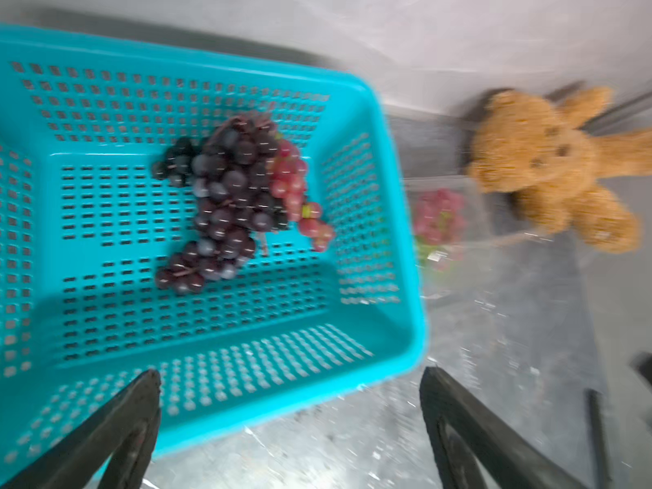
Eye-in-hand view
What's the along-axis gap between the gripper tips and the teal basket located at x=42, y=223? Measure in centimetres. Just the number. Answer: 15.8
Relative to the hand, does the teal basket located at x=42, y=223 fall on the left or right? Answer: left
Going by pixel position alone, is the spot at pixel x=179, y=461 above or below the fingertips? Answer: below
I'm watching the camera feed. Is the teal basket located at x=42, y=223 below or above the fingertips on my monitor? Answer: above
